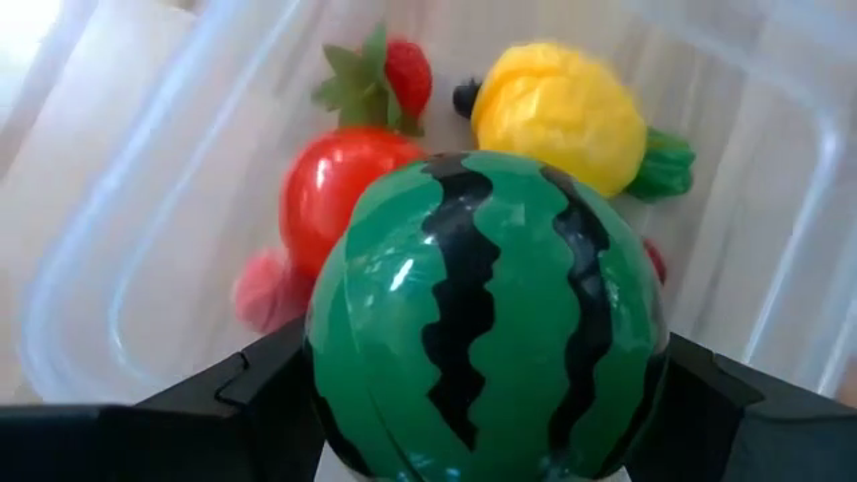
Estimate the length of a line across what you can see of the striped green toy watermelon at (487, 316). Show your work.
Real size ≈ 5.8 cm
Opposite edges: (308, 316), (663, 316)
Apparent size = 663 - 308 = 355 px
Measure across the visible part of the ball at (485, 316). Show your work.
Real size ≈ 5.6 cm
Opposite edges: (309, 316), (660, 316)
Apparent size = 660 - 309 = 351 px
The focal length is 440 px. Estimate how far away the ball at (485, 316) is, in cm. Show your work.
Distance = focal length * real size / apparent size = 440 * 5.6 / 351 = 7.0 cm
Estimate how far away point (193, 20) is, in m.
0.184
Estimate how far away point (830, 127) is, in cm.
17.7
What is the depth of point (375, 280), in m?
0.065
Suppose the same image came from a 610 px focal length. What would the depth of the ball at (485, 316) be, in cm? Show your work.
Distance = focal length * real size / apparent size = 610 * 5.6 / 351 = 9.7 cm
